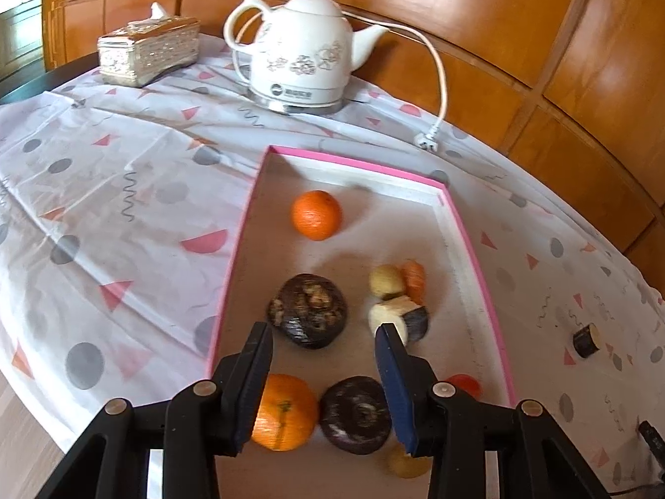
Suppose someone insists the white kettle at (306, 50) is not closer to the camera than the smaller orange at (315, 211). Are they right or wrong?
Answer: Right
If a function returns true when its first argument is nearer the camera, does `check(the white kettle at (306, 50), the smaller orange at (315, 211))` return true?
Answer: No
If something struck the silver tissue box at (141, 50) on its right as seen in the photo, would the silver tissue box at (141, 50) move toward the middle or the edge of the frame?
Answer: The edge
